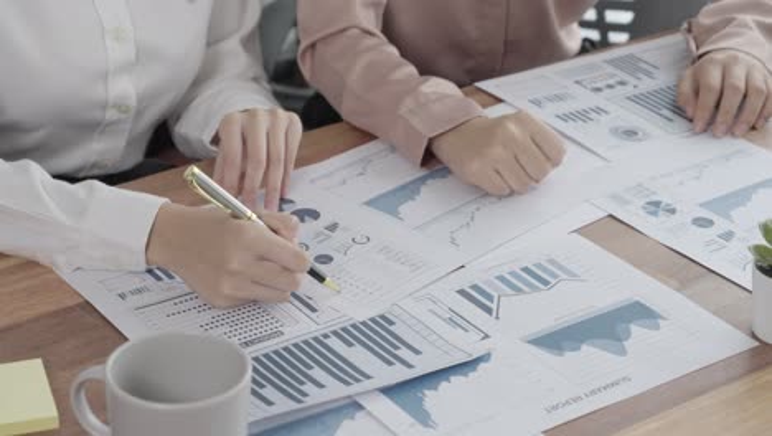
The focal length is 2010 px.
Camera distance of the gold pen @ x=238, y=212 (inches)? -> 53.3 in
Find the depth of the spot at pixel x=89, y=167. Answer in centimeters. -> 165.1 cm
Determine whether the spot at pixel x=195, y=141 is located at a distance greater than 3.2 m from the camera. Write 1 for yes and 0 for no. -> 0
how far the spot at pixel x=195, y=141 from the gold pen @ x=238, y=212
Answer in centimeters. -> 30.1 cm
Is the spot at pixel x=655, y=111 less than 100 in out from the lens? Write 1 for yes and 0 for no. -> 1
